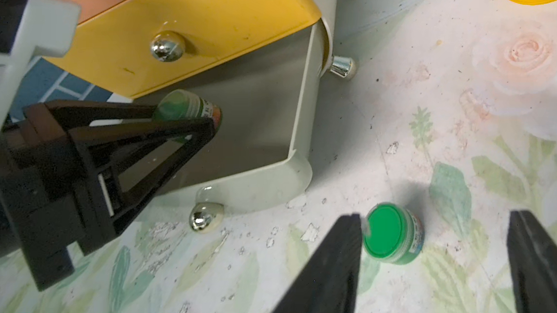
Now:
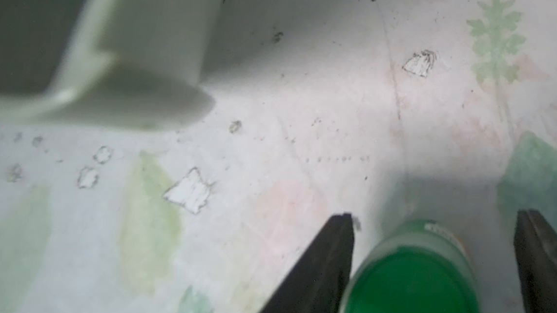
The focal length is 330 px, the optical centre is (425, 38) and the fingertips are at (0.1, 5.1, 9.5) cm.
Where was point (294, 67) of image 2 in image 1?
[343, 167]
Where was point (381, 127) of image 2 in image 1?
[381, 180]
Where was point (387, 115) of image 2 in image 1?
[382, 175]
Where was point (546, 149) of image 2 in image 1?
[446, 166]
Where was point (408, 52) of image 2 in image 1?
[387, 145]
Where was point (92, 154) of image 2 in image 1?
[270, 232]
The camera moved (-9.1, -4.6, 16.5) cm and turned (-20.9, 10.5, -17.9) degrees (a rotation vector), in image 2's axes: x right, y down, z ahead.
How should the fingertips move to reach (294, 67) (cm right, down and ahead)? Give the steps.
In image 1: (343, 167)
Lens distortion: small, but non-square pixels can throw off triangulation
Estimated depth ≈ 13.2 cm
Right of the camera = (x − centre x) × depth ÷ focal length = (294 − 425) × 13.2 ÷ 330 = -5.2 cm
Down from the camera = (y − centre y) × depth ÷ focal length = (67 − 38) × 13.2 ÷ 330 = 1.2 cm
Offset = (right, down, depth) − fingertips = (-5.2, 1.2, 13.2) − (0.1, 5.1, 9.5) = (-5.3, -3.9, 3.7) cm
Would the fingertips close on that exact spot? no
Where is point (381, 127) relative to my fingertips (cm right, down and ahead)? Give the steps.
In image 1: (381, 180)
Lens distortion: small, but non-square pixels can throw off triangulation
Estimated depth ≈ 12.2 cm
Right of the camera ≈ -1.6 cm
Down from the camera ≈ 3.1 cm
Offset = (right, down, depth) − fingertips = (-1.6, 3.1, 12.2) − (0.1, 5.1, 9.5) = (-1.7, -2.0, 2.7) cm
Would the fingertips close on that exact spot? no
